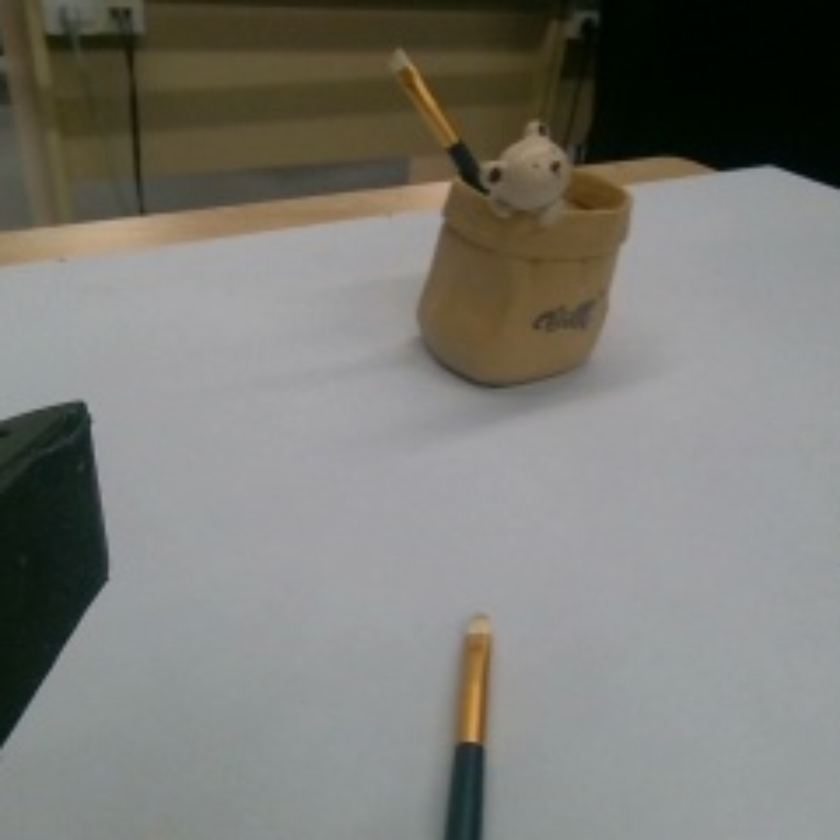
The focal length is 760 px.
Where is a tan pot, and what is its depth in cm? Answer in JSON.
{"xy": [516, 302], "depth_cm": 30.5}
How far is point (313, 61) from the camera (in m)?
1.592
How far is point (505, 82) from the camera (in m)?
1.825
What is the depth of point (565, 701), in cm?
20.2
